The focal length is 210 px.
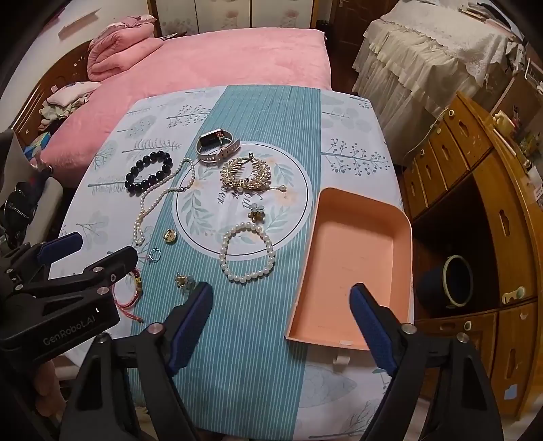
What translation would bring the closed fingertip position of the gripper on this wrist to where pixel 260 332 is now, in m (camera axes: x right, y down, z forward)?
(-0.024, 0.077, 0.091)

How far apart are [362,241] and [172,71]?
1.195 m

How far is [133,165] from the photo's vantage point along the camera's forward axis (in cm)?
31.3

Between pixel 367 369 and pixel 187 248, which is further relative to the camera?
pixel 187 248

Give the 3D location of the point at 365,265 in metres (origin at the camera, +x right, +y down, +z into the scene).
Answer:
(0.111, 0.042, 0.254)

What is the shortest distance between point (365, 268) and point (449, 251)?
3.807 ft

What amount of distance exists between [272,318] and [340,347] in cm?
8.5

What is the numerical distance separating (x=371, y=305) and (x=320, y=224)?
189 millimetres

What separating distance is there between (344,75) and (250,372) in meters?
2.542

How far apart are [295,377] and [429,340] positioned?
0.624ft

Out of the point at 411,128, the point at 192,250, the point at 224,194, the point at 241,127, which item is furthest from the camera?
the point at 411,128

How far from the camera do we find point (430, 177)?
0.788 metres

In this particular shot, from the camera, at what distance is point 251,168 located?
0.308 m

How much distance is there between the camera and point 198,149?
0.310 m

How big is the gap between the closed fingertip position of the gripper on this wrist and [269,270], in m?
0.117

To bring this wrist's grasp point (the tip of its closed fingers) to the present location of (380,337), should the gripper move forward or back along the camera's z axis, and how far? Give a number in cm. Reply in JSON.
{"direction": "back", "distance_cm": 5.7}

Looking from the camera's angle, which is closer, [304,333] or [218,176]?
[304,333]

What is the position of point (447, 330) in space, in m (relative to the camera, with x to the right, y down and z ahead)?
(0.631, 0.365, 0.532)

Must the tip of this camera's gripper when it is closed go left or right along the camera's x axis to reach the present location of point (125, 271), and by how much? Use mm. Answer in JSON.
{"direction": "left", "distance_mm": 114}

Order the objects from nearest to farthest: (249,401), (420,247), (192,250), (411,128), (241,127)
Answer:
1. (249,401)
2. (192,250)
3. (241,127)
4. (411,128)
5. (420,247)

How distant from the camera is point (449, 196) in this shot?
67.3cm

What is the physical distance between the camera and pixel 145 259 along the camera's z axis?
246 mm

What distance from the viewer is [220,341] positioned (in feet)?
0.698

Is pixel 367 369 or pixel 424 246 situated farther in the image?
pixel 424 246

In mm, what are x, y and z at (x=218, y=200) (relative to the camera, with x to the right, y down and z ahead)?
(-88, -47, 285)

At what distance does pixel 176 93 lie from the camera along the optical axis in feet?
1.364

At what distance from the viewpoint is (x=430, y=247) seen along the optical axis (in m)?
0.987
